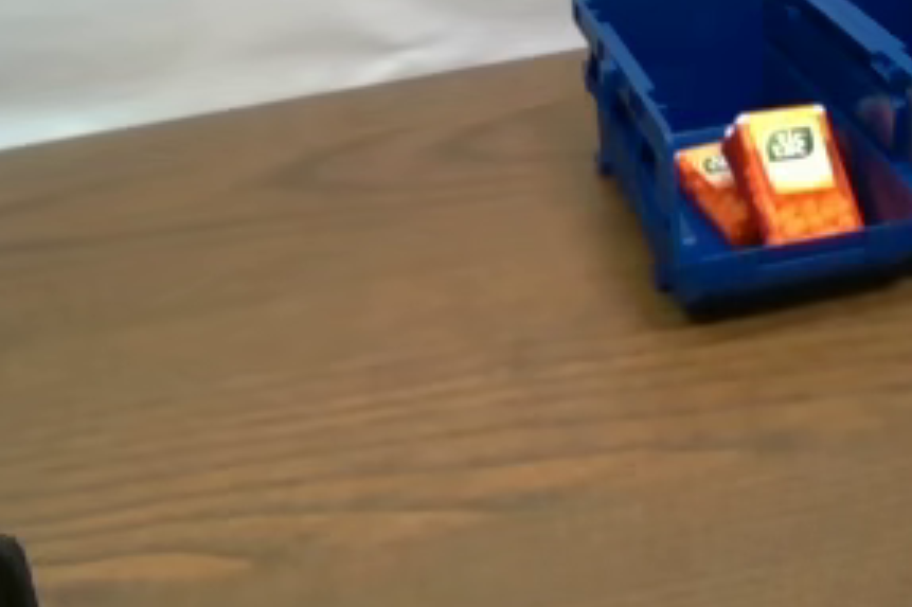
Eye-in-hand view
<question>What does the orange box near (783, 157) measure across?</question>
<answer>The estimated width of the orange box near (783, 157) is 3.8 centimeters.</answer>
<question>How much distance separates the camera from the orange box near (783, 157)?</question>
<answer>Looking through the camera, the orange box near (783, 157) is about 39.5 centimeters away.</answer>
